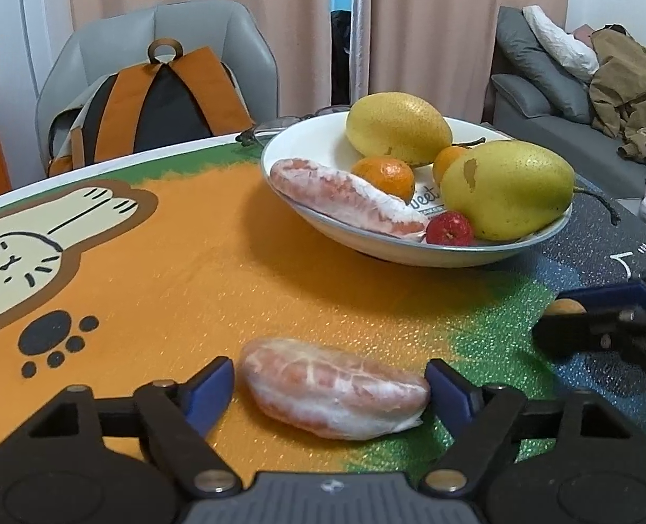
Could you work out the distance between the spot at (563, 4) and the spot at (294, 343) in millimeters? A rough figure will do.

2604

Estimate the camera's range to the spot at (586, 125). (Unit: millimeters) A rough figure will do.

1527

Tell me the depth offset from the spot at (383, 6) to the spot at (563, 4). (Unit: millimeters) A rough figure will do.

333

By what amount is the spot at (315, 202) deeper than the spot at (385, 383) in millimeters? A rough figure will do.

61

What's the distance between the spot at (315, 202) and the spot at (383, 6) in millimeters? A rough figure will do.

1510

